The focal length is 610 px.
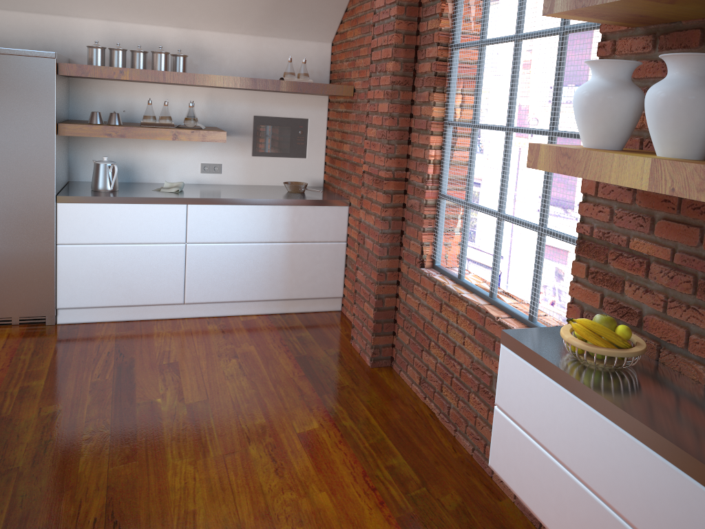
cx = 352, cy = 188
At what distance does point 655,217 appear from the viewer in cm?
183

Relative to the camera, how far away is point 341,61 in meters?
4.83

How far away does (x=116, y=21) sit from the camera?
4.49 metres

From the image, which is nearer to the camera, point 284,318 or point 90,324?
point 90,324

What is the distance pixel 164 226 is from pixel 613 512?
3.31m

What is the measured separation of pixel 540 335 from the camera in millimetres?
1937

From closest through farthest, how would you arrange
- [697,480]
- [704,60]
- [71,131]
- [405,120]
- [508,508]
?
1. [697,480]
2. [704,60]
3. [508,508]
4. [405,120]
5. [71,131]

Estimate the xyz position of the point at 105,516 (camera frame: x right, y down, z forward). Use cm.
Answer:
(-91, 121, 223)

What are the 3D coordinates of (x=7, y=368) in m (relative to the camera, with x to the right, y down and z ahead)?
(-1.91, 0.99, 3.35)

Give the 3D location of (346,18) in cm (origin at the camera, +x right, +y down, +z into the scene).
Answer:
(-5, -132, 472)

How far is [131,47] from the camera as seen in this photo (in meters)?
4.56

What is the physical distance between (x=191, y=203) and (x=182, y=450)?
6.06 ft

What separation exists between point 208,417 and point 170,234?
153cm

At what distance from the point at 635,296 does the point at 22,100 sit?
3.57m

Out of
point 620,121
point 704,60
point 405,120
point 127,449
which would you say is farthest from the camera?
point 405,120

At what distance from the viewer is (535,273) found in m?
2.45

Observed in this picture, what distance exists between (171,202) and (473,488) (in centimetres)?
261

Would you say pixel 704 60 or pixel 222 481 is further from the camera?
pixel 222 481

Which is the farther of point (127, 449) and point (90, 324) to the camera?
point (90, 324)

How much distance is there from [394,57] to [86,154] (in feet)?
8.39

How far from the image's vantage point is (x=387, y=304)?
364 cm

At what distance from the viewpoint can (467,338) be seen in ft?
9.38

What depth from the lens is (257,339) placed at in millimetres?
3982
